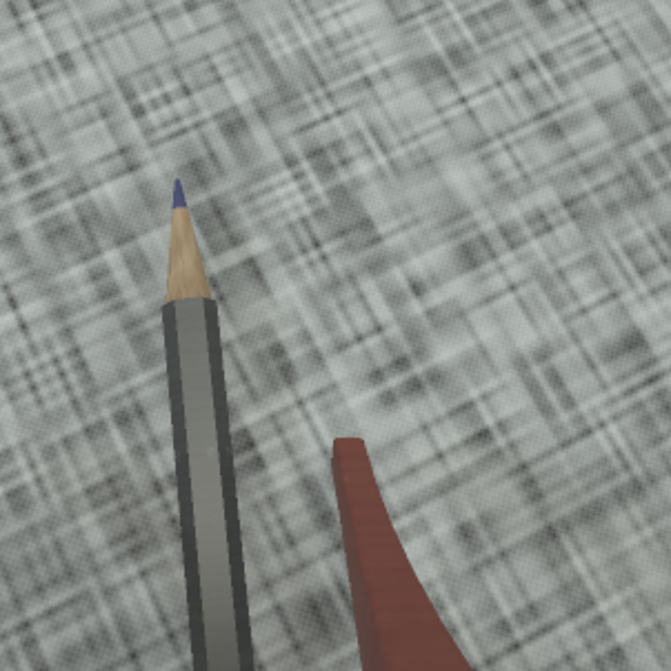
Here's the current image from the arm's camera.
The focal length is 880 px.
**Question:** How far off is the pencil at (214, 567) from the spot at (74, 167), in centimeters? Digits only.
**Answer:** 8.5

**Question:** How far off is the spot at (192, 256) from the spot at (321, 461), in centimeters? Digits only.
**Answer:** 4.7

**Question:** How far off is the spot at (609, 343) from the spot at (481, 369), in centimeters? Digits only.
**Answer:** 2.7

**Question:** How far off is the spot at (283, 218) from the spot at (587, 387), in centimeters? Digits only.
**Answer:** 7.0

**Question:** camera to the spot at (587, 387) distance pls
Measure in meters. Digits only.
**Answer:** 0.184

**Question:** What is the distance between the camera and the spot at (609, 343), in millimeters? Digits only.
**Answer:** 186

